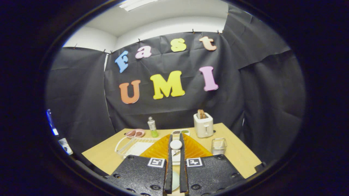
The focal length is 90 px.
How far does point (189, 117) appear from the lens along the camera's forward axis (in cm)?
93.1

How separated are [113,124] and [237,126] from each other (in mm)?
1660

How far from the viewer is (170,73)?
93.9cm

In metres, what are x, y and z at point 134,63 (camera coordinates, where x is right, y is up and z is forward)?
(-0.547, 0.545, 0.948)

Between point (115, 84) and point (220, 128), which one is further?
point (115, 84)

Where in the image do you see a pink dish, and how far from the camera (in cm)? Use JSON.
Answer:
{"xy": [135, 132], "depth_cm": 76.3}

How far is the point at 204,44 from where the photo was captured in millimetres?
889

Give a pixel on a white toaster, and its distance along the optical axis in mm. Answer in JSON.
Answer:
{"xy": [203, 124], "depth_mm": 578}

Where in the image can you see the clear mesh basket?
[218,146]

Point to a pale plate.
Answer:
[175, 180]

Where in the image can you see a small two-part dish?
(181, 132)

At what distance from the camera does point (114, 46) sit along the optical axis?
99.2cm

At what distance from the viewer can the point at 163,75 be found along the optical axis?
0.943 metres

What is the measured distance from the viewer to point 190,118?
0.930 metres

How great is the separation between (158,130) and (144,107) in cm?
32.7

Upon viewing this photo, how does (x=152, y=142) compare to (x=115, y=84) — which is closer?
(x=152, y=142)

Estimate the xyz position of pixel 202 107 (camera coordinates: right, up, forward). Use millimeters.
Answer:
(268, -93, 922)

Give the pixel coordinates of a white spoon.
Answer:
[175,144]

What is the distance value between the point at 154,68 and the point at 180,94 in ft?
1.530

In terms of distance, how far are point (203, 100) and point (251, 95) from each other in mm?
572

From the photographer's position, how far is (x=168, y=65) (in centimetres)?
93.7

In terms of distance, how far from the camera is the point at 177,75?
3.066 feet

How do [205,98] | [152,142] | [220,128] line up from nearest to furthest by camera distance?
[152,142] < [220,128] < [205,98]
